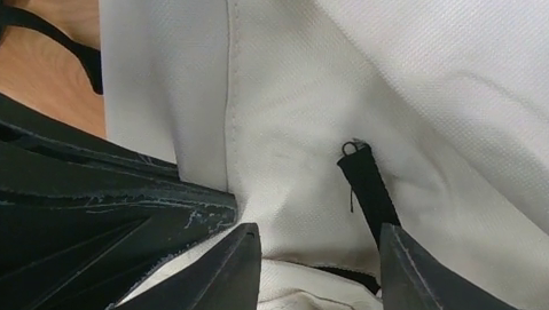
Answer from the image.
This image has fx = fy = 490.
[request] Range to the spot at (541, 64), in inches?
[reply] The camera is 5.0 in from the spot at (541, 64).
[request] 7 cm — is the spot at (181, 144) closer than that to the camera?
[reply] nope
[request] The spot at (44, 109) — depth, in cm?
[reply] Roughly 27.5 cm.
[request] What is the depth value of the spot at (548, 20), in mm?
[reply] Looks like 124 mm.
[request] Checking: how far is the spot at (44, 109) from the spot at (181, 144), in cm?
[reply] About 15.8 cm apart.
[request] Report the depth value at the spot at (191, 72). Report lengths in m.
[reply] Roughly 0.142 m from the viewpoint.
